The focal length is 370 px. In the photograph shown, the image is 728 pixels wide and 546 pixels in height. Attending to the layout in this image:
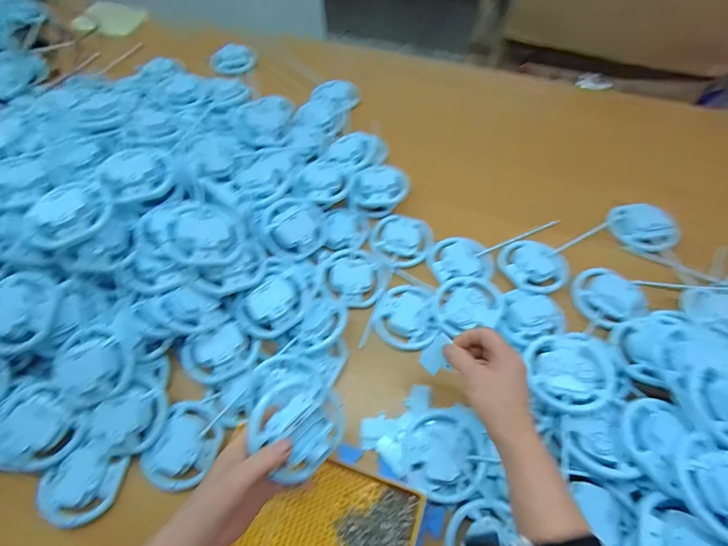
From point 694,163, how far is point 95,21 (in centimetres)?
169.3

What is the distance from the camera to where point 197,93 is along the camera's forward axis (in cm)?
76.2

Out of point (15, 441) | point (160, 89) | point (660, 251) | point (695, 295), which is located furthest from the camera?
point (160, 89)

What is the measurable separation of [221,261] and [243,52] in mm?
718

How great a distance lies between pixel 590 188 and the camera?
0.800 meters

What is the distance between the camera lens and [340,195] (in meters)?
0.658

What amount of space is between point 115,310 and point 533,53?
1415 mm

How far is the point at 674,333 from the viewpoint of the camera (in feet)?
1.564

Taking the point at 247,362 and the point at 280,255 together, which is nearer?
the point at 247,362

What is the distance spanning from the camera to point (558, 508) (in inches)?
11.39

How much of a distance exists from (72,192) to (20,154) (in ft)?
0.494

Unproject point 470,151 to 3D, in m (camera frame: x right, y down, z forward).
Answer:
(0.240, -0.275, 0.839)

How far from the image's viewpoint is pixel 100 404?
0.478 m

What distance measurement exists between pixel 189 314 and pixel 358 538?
0.350 meters

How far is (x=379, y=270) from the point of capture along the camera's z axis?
0.614m

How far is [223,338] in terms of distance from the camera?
0.525 meters

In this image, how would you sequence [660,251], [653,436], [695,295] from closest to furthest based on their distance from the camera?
[653,436]
[695,295]
[660,251]

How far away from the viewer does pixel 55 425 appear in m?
0.482

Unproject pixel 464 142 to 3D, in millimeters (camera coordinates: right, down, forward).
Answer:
(227, -295, 840)

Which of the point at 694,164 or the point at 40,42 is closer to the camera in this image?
the point at 694,164

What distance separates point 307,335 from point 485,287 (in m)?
0.284

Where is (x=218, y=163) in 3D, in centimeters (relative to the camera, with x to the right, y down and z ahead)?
(-24.7, -18.6, 63.1)
